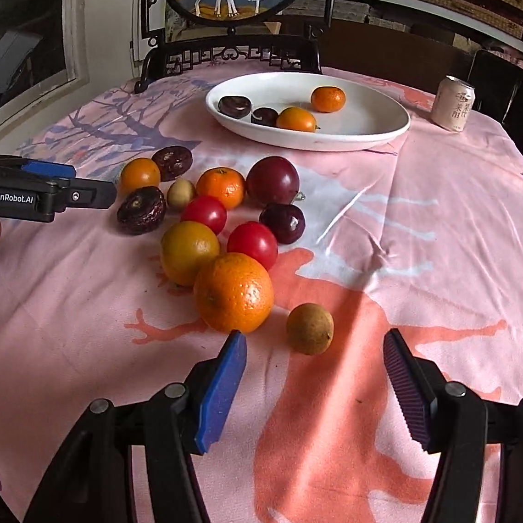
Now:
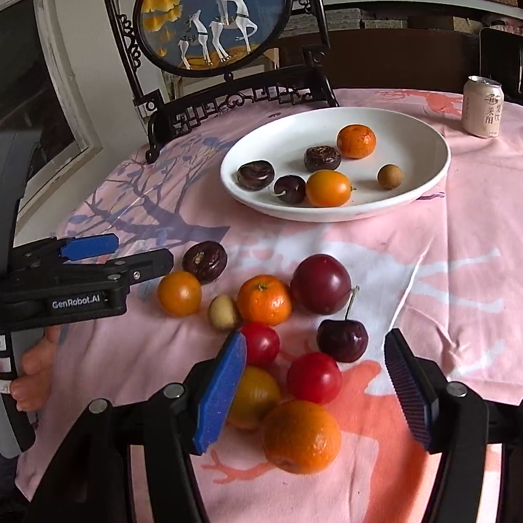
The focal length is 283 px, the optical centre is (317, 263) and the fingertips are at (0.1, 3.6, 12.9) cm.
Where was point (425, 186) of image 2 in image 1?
[381, 136]
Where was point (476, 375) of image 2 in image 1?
[402, 278]
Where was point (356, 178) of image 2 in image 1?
[322, 124]
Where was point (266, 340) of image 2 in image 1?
[216, 213]
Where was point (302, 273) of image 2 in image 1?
[259, 168]
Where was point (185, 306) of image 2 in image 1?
[144, 183]
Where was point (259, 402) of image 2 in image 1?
[199, 254]
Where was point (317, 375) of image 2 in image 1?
[256, 240]
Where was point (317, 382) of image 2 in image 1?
[255, 245]
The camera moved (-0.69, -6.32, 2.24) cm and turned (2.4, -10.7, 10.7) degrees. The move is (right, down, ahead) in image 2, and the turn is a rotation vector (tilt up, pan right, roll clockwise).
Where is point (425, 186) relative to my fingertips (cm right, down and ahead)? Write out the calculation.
Same point in image 1: (381, 136)
Lens distortion: too large to triangulate
Depth by eye ≈ 21.8 cm
Right of the camera ≈ 9.1 cm
Down from the camera ≈ -6.4 cm
Offset = (right, down, depth) − fingertips = (9.1, -6.4, 21.8) − (0.1, 3.6, 12.9) = (9.0, -10.0, 8.9) cm
Between the fingers? no
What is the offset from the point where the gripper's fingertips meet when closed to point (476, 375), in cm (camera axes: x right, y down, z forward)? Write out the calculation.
Same point in image 1: (402, 278)
Lens distortion: too large to triangulate
Depth by eye ≈ 14.1 cm
Right of the camera ≈ 9.6 cm
Down from the camera ≈ 6.8 cm
Offset = (right, down, depth) − fingertips = (9.6, 6.8, 14.1) − (0.1, 3.6, 12.9) = (9.5, 3.2, 1.2) cm
Between the fingers? no
